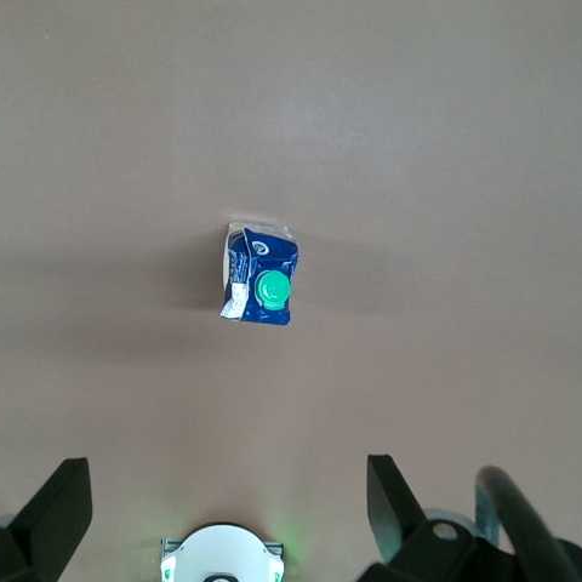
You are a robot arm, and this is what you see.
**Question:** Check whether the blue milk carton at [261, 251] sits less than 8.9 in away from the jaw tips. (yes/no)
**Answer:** no

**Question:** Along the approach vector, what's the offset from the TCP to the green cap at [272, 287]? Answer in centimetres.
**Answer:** around 26.9 cm

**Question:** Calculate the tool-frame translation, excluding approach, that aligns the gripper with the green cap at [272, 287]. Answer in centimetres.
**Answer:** 2.5 cm right and 3.3 cm up

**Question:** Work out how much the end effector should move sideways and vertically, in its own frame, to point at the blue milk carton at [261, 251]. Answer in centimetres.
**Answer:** 1.5 cm right and 6.6 cm up

